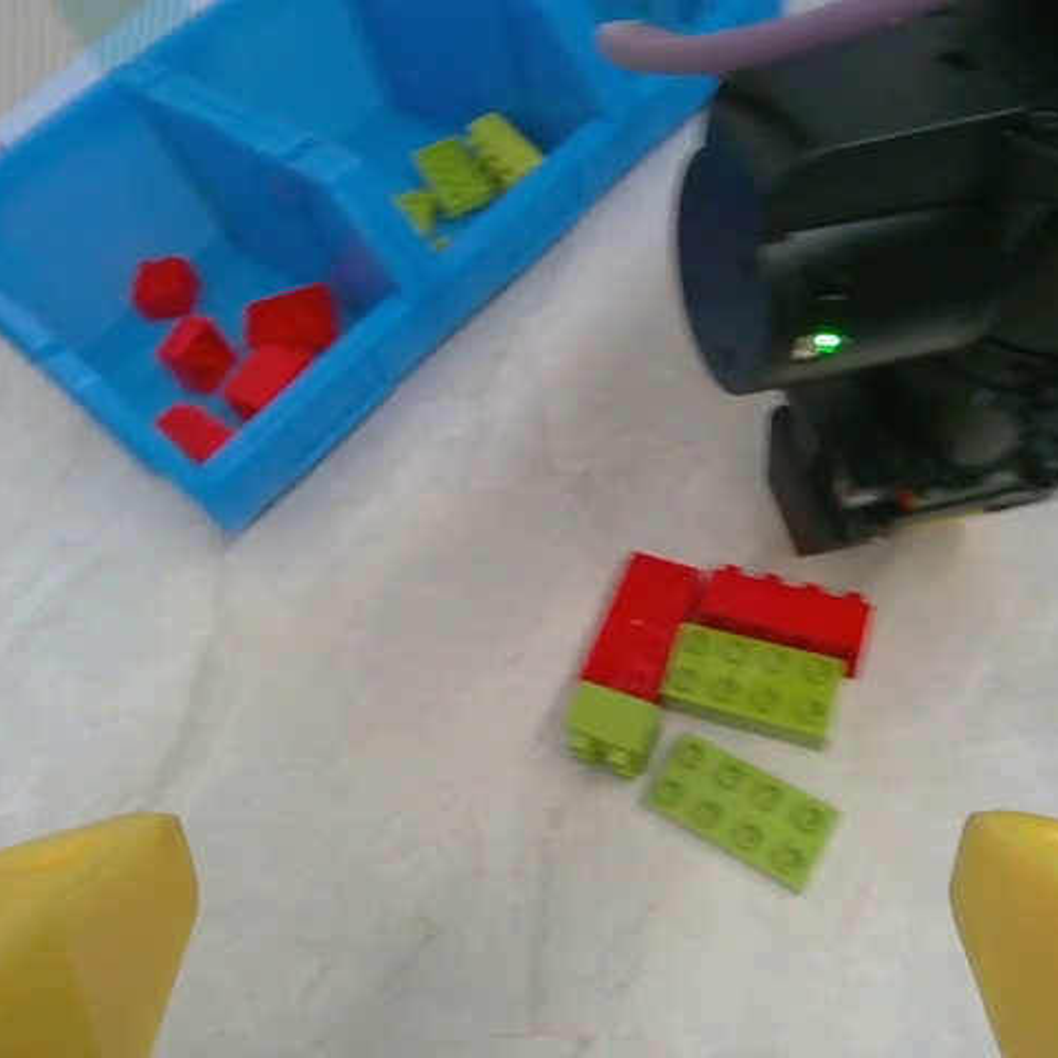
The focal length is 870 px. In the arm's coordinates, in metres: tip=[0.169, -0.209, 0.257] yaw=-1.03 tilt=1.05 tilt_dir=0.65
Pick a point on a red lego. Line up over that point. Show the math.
Red lego: pixel (761, 607)
Going straight down, the gripper lands at: (703, 1019)
Error right in the image ≈ 0.036 m
Error up in the image ≈ 0.137 m
Image right, in the arm's axes = (cos(yaw), sin(yaw)) = (cos(-1.03), sin(-1.03)) = (0.515, -0.857)
Image up, in the arm's axes = (-sin(yaw), cos(yaw)) = (0.857, 0.515)
Move = error right × image right + error up × image up = 0.036 × (0.515, -0.857) + 0.137 × (0.857, 0.515) = (0.136, 0.040) m
Target = tip + move = (0.169, -0.209) + (0.136, 0.040) = (0.305, -0.169) m
Distance to move = √(0.136² + 0.040²) = 0.142 m
Lined up before moving (within 0.02 m)? 0.142 ≥ 0.02, so no
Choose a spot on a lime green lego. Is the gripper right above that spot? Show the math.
Lime green lego: pixel (776, 827)
Going straight down, the gripper lands at: (703, 1019)
Error right in the image ≈ 0.032 m
Error up in the image ≈ 0.060 m
Image right, in the arm's axes = (cos(yaw), sin(yaw)) = (cos(-1.03), sin(-1.03)) = (0.515, -0.857)
Image up, in the arm's axes = (-sin(yaw), cos(yaw)) = (0.857, 0.515)
Move = error right × image right + error up × image up = 0.032 × (0.515, -0.857) + 0.060 × (0.857, 0.515) = (0.068, 0.003) m
Target = tip + move = (0.169, -0.209) + (0.068, 0.003) = (0.237, -0.206) m
Distance to move = √(0.068² + 0.003²) = 0.068 m
Lined up (within 0.02 m)? 0.068 ≥ 0.02, so no
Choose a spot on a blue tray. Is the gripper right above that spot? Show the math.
Blue tray: pixel (247, 153)
Going straight down, the gripper lands at: (703, 1019)
Error right in the image ≈ -0.184 m
Error up in the image ≈ 0.371 m
Image right, in the arm's axes = (cos(yaw), sin(yaw)) = (cos(-1.03), sin(-1.03)) = (0.515, -0.857)
Image up, in the arm's axes = (-sin(yaw), cos(yaw)) = (0.857, 0.515)
Move = error right × image right + error up × image up = -0.184 × (0.515, -0.857) + 0.371 × (0.857, 0.515) = (0.223, 0.349) m
Target = tip + move = (0.169, -0.209) + (0.223, 0.349) = (0.392, 0.140) m
Distance to move = √(0.223² + 0.349²) = 0.414 m
Lined up (within 0.02 m)? 0.414 ≥ 0.02, so no
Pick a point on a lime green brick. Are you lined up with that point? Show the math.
Lime green brick: pixel (613, 728)
Going straight down, the gripper lands at: (703, 1019)
Error right in the image ≈ -0.023 m
Error up in the image ≈ 0.093 m
Image right, in the arm's axes = (cos(yaw), sin(yaw)) = (cos(-1.03), sin(-1.03)) = (0.515, -0.857)
Image up, in the arm's axes = (-sin(yaw), cos(yaw)) = (0.857, 0.515)
Move = error right × image right + error up × image up = -0.023 × (0.515, -0.857) + 0.093 × (0.857, 0.515) = (0.068, 0.068) m
Target = tip + move = (0.169, -0.209) + (0.068, 0.068) = (0.237, -0.141) m
Distance to move = √(0.068² + 0.068²) = 0.096 m
Lined up (within 0.02 m)? 0.096 ≥ 0.02, so no
